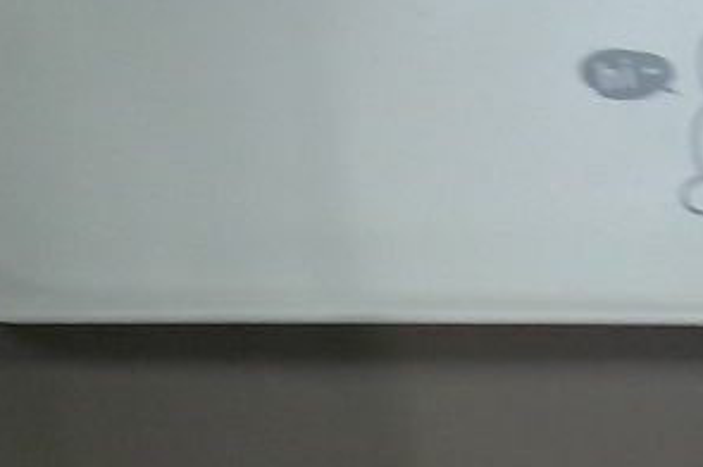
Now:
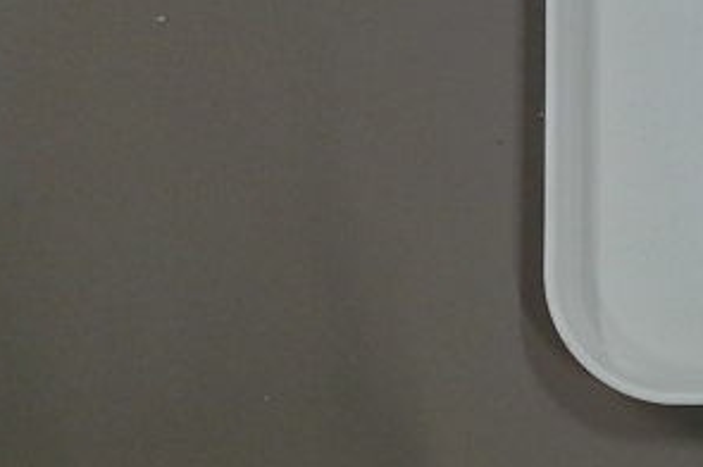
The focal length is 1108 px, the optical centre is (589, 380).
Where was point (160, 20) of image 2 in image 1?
out of view
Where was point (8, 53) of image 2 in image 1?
out of view
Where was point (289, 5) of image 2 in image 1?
out of view
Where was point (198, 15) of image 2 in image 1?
out of view
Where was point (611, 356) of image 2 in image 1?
out of view
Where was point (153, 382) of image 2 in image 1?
out of view
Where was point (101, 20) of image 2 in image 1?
out of view
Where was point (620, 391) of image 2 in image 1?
out of view
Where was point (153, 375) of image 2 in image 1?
out of view
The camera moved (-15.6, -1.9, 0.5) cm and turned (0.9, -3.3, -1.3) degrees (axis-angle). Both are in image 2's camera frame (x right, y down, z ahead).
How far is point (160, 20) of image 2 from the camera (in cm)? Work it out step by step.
In image 1: out of view, so can't triangulate
Depth by eye ≈ 30.8 cm
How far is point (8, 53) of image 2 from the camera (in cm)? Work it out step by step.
In image 1: out of view, so can't triangulate
Depth by eye ≈ 30.2 cm
